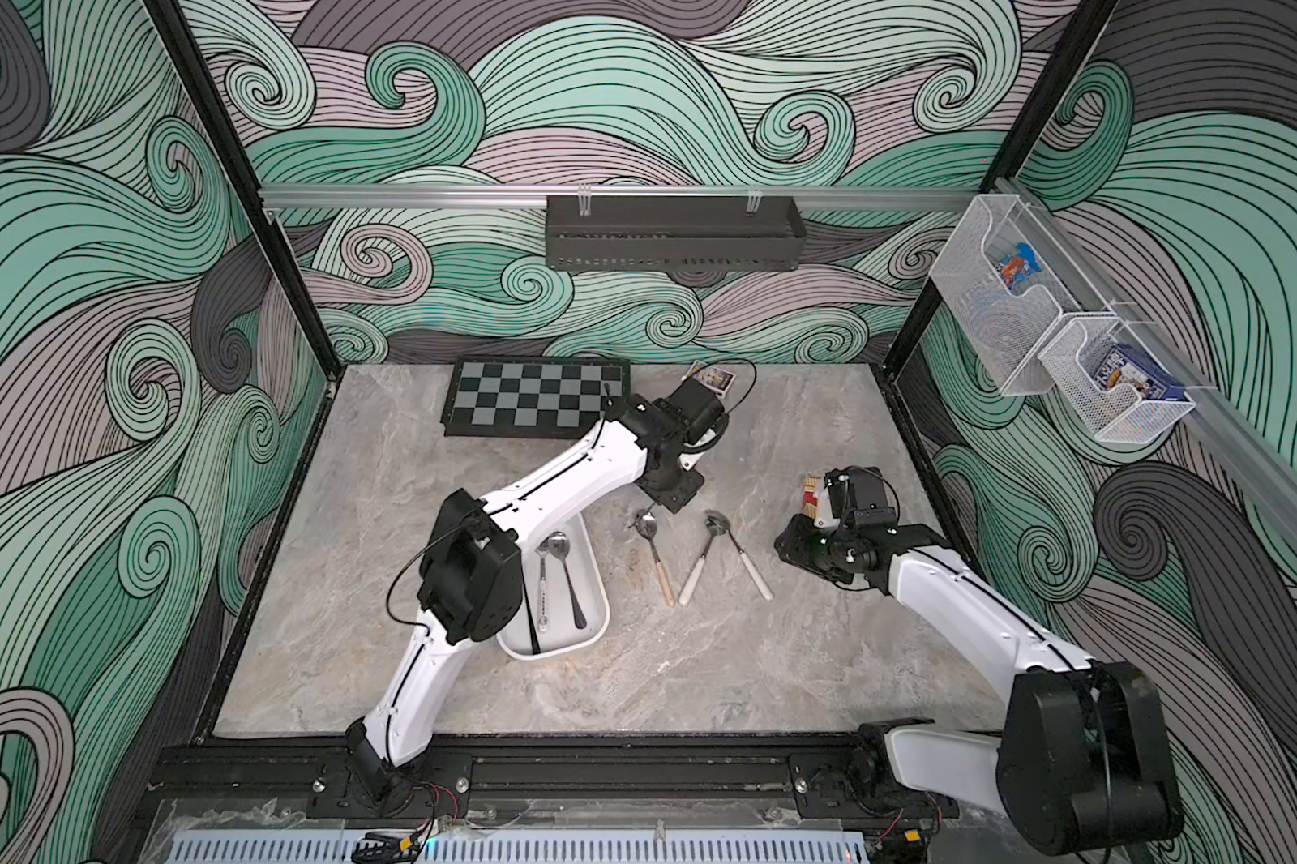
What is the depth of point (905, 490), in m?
1.047
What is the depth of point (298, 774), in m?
0.759
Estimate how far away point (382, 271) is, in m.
1.107
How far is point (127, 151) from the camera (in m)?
0.728
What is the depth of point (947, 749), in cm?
55.5
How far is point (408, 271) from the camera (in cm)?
110.8
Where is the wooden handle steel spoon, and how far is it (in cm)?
(646, 523), 97.3 cm
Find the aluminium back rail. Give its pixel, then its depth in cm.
(621, 192), 95.3 cm
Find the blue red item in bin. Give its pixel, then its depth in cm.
(1016, 270), 84.8 cm
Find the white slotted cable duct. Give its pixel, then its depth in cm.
(560, 849), 71.2 cm
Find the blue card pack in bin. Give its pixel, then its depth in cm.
(1118, 363), 68.6 cm
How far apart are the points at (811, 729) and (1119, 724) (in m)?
0.426
